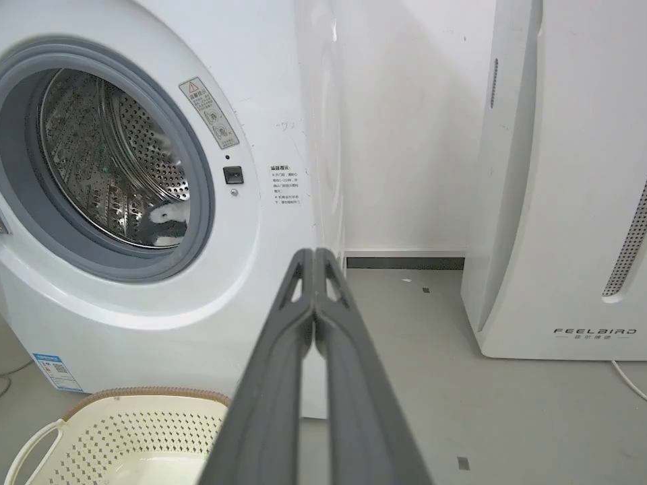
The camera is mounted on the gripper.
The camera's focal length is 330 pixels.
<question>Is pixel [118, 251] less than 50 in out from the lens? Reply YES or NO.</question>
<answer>YES.</answer>
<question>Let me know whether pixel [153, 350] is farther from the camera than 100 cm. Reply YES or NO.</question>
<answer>NO.</answer>
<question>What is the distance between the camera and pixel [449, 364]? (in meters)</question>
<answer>0.717</answer>
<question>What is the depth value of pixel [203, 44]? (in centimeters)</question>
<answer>31.7</answer>
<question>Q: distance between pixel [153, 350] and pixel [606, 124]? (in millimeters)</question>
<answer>765</answer>
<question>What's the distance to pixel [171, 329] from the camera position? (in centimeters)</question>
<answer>52.3</answer>
